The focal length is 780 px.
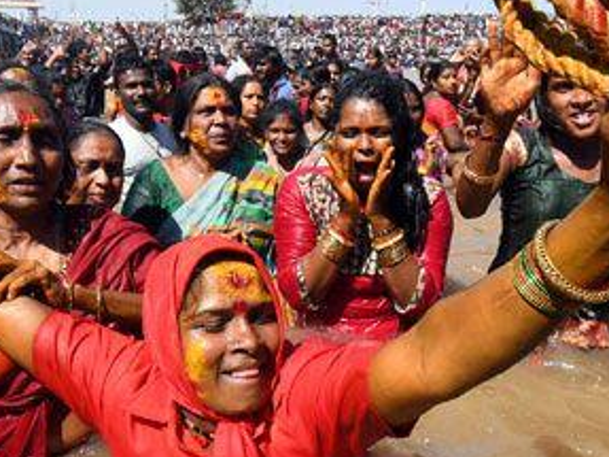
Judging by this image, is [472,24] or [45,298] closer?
[45,298]

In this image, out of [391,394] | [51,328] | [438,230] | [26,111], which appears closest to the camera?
[391,394]

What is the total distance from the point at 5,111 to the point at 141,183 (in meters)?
1.73

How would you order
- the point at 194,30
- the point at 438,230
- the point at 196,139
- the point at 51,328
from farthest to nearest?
1. the point at 194,30
2. the point at 196,139
3. the point at 438,230
4. the point at 51,328

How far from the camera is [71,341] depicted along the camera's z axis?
6.85 feet

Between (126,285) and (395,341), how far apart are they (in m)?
1.37

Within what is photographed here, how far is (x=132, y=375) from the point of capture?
2.09 m

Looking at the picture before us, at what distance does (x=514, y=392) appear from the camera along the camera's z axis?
143 inches

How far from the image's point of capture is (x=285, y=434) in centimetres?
190

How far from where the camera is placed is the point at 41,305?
218 cm

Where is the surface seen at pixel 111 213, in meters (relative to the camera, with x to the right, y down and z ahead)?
(-0.73, -0.05, 2.92)

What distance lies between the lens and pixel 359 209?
10.3ft

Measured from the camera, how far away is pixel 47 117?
2.80 metres

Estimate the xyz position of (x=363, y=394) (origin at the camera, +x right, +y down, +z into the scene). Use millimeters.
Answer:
(128, 359, 1667)

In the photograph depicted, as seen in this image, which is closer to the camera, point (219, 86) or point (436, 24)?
point (219, 86)

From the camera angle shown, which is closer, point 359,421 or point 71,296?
point 359,421

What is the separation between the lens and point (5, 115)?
107 inches

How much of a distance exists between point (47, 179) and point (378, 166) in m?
1.33

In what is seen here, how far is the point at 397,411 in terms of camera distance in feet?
5.18

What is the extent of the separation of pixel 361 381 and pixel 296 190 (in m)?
1.87

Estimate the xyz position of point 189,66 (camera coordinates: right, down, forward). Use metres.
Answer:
(-1.67, -2.33, 11.46)

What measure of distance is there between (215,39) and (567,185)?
45.5 meters

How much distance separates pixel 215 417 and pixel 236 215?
2.34 m
